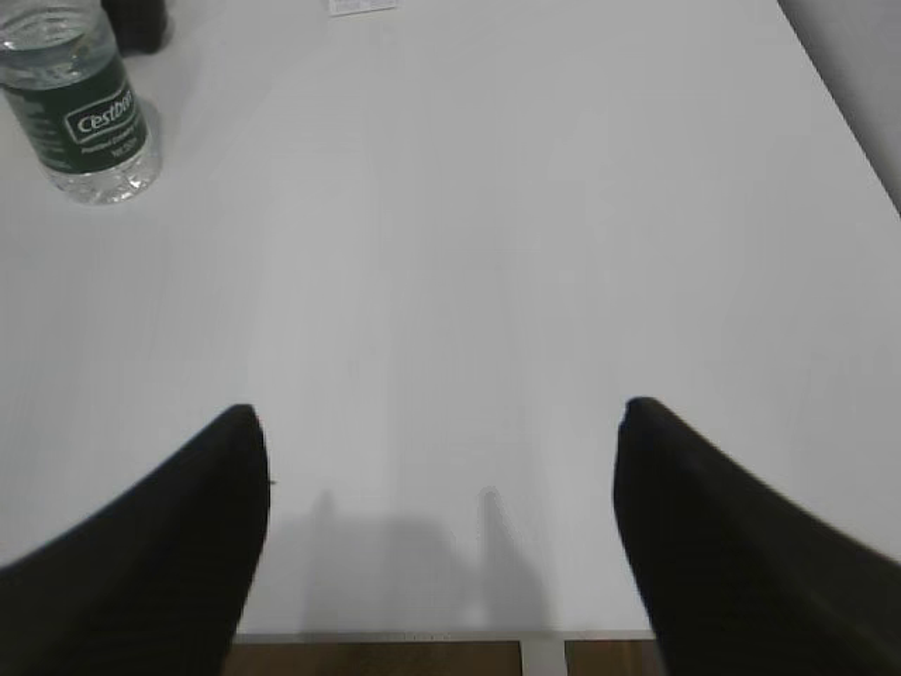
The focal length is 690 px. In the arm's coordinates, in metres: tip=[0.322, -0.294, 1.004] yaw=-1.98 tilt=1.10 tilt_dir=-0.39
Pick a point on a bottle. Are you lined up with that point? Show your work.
Bottle: pixel (64, 80)
Going straight down, the gripper lands at: (454, 672)
Error right in the picture ≈ -0.173 m
Error up in the picture ≈ 0.227 m
Picture right, in the arm's axes = (cos(yaw), sin(yaw)) = (cos(-1.98), sin(-1.98)) = (-0.398, -0.917)
Picture up, in the arm's axes = (-sin(yaw), cos(yaw)) = (0.917, -0.398)
Move = error right × picture right + error up × picture up = -0.173 × (-0.398, -0.917) + 0.227 × (0.917, -0.398) = (0.277, 0.068) m
Target = tip + move = (0.322, -0.294) + (0.277, 0.068) = (0.599, -0.226) m
Length of the move = √(0.277² + 0.068²) = 0.285 m
Lined up (within 0.02 m)? 0.285 ≥ 0.02, so no
